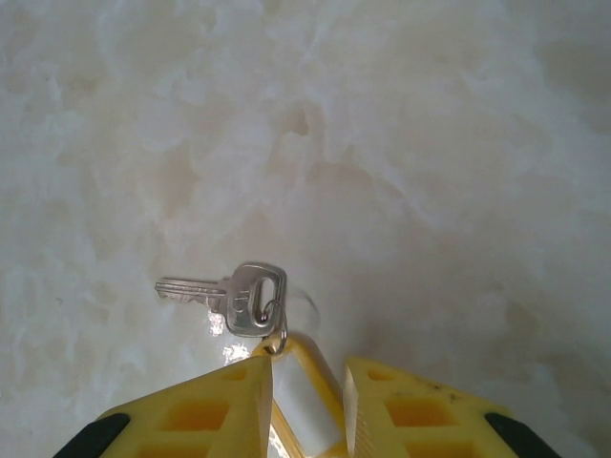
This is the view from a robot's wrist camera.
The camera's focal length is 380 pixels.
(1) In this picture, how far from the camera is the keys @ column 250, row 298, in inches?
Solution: The depth is 5.2 inches.
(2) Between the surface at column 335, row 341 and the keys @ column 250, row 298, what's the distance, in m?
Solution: Estimated: 0.033 meters.
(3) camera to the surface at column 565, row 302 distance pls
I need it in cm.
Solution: Approximately 10.1 centimeters.
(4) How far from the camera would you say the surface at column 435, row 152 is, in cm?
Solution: Close to 11.9 centimeters.
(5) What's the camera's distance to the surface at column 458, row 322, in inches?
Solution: It's 4.3 inches away.
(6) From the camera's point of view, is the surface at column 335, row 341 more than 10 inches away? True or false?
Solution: False
